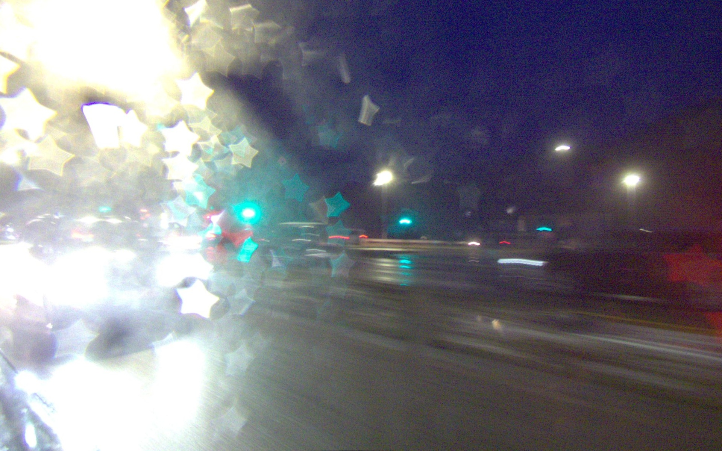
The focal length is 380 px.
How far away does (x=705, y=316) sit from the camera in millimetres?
6067

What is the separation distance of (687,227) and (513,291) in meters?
3.51

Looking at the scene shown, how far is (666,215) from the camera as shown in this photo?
7657mm

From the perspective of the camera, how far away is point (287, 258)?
46.7ft

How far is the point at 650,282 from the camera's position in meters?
6.66

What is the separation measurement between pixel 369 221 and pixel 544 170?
64.9 ft

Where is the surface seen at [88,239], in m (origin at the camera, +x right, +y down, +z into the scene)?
(-5.62, 0.31, 7.90)

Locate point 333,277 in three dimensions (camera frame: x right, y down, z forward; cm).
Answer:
(-60, 142, 1023)

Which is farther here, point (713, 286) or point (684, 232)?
point (684, 232)

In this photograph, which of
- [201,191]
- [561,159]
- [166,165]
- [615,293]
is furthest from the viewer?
[561,159]

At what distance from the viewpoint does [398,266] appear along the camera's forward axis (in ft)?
47.9

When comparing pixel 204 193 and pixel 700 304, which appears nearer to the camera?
pixel 700 304

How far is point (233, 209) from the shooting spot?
27888mm

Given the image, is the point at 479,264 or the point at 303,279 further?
the point at 479,264

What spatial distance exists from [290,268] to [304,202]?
7.93 ft

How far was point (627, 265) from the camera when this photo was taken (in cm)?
691

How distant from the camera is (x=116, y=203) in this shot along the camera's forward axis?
16279 mm

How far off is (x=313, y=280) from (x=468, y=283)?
13.2 ft

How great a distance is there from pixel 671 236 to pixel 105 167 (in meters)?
26.6

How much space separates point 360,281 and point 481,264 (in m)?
8.67

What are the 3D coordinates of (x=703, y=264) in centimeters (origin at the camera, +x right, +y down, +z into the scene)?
(577, 64, 623)

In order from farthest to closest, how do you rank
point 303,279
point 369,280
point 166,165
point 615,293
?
1. point 166,165
2. point 369,280
3. point 303,279
4. point 615,293

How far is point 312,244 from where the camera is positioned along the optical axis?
1332 centimetres
